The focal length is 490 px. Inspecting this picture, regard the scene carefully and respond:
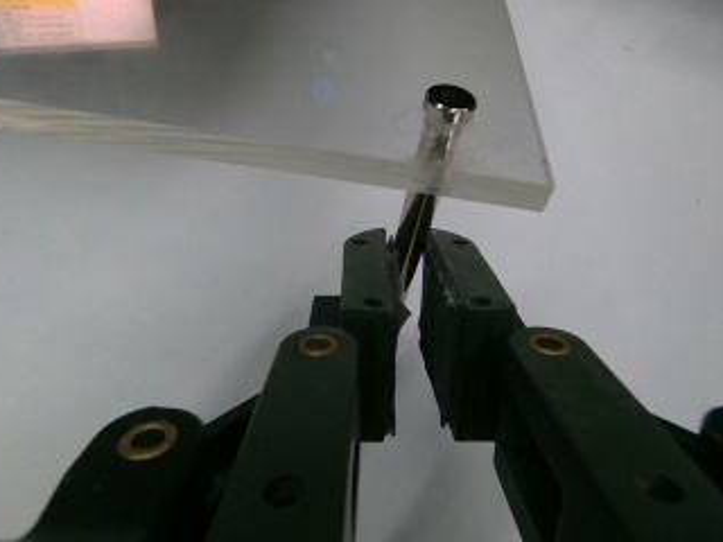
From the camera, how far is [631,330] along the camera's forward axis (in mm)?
135

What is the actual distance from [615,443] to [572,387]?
1.0 cm

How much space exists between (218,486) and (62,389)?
2.75 inches

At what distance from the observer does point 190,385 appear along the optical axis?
0.117m

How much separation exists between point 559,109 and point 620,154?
0.091 ft

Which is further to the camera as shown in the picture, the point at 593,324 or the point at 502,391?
the point at 593,324

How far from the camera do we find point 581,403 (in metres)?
0.060

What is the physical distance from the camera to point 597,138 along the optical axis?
17.5 centimetres

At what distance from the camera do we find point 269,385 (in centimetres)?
6.4

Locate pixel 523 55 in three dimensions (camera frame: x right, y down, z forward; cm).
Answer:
(6.5, -8.7, 19.6)

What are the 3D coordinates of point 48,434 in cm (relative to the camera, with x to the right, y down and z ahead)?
(-6.9, 3.6, 10.9)

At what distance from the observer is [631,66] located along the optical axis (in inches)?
7.86

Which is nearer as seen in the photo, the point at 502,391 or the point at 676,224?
the point at 502,391

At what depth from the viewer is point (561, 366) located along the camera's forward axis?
0.220ft

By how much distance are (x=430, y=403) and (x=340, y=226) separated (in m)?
0.057

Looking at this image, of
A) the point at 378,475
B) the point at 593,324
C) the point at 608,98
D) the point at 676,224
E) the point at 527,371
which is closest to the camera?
the point at 527,371

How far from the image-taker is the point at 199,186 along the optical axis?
0.148 m
